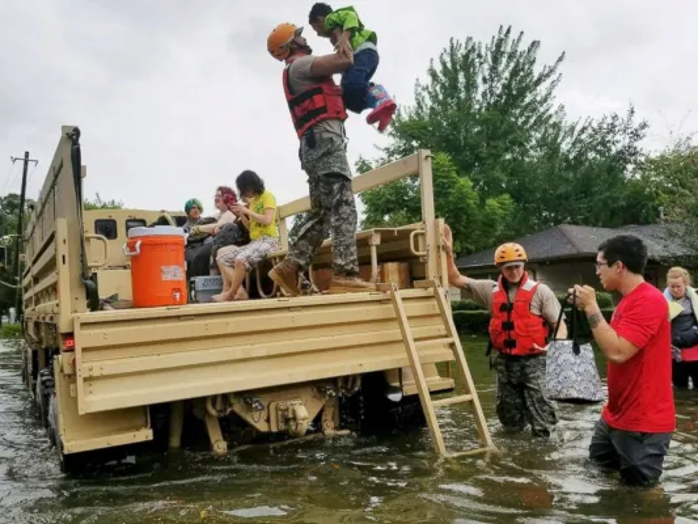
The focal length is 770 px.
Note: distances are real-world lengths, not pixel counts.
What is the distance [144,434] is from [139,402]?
27 cm

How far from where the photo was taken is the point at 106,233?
8066 millimetres

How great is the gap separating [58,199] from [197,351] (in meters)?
1.29

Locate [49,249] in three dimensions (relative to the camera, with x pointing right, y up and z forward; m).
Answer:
(-2.02, 0.08, 5.21)

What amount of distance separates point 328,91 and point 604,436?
2.93m

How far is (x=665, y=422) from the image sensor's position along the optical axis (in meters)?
4.07

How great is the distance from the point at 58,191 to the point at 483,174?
113 ft

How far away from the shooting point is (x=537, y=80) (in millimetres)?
41090

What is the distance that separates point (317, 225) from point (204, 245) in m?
2.07

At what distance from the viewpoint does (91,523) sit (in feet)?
12.5

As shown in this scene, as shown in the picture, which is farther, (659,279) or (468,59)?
(468,59)

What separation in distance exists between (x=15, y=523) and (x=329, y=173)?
294 centimetres

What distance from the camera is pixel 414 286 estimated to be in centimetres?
552

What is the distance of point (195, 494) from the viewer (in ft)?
14.0

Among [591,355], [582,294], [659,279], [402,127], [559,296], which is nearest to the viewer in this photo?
[582,294]

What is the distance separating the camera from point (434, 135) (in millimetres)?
38404

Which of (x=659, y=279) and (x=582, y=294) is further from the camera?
(x=659, y=279)

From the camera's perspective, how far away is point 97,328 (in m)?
4.13

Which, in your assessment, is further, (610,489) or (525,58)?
(525,58)

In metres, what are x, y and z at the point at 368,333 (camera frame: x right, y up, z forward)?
(0.13, -0.46, 4.99)

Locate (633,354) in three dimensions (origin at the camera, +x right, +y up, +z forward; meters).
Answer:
(1.50, -0.49, 4.03)

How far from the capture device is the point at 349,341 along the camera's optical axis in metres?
4.89

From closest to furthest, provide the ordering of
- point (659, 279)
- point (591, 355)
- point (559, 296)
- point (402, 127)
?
point (591, 355) → point (559, 296) → point (659, 279) → point (402, 127)
